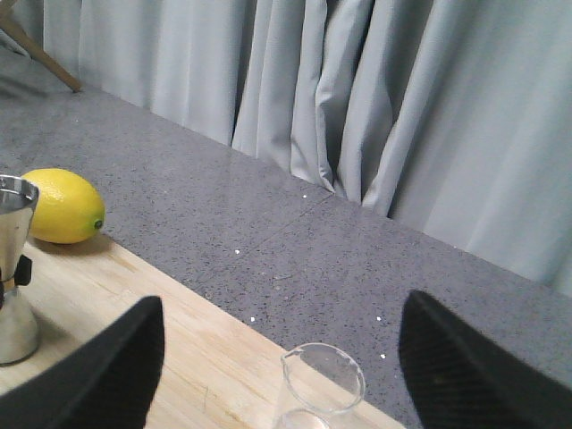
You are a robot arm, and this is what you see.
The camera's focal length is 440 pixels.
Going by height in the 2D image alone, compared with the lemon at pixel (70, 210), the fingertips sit lower.
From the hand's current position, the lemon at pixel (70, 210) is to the left.
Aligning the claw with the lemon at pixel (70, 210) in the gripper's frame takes 0.183 m left and 0.065 m down.
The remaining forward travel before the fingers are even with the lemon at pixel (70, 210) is 0.253 m.
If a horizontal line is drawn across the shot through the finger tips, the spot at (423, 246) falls above it.
